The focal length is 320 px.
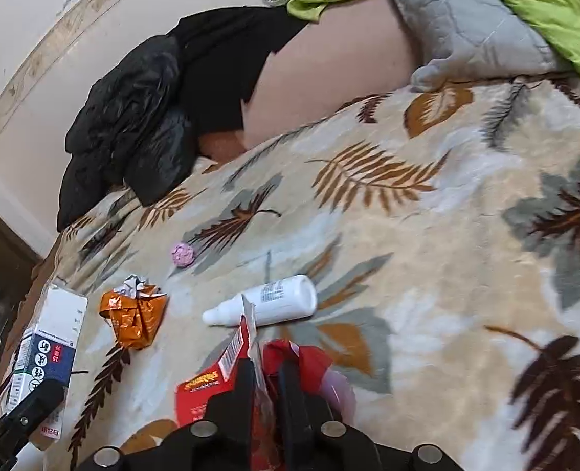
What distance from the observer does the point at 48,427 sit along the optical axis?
125 mm

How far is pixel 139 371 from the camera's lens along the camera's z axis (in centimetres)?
25.5

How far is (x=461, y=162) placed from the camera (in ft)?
0.864

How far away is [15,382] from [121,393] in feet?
0.409

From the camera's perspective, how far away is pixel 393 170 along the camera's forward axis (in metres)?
0.313

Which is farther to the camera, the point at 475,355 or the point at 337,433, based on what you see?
the point at 475,355

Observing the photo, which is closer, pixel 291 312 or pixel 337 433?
pixel 337 433

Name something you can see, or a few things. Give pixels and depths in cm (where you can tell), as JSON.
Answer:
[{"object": "white bottle", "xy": [273, 301], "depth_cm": 21.5}, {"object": "small pink ball", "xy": [183, 255], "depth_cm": 34.1}, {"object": "red snack wrapper", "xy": [206, 388]}, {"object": "crumpled orange wrapper", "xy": [135, 316], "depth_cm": 27.0}]

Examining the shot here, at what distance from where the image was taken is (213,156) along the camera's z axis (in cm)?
60.3

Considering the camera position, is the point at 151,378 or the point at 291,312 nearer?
the point at 291,312

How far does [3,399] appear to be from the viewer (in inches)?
12.57

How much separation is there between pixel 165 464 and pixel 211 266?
27.6cm

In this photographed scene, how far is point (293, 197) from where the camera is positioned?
35.2cm

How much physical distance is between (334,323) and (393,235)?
8.9 cm

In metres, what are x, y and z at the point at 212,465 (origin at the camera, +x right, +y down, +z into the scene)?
(-0.018, 0.056, 0.060)

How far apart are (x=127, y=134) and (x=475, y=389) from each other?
0.638 meters

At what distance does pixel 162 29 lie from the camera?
2.191 ft

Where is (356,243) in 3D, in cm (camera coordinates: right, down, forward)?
(5.5, 0.6, 25.7)
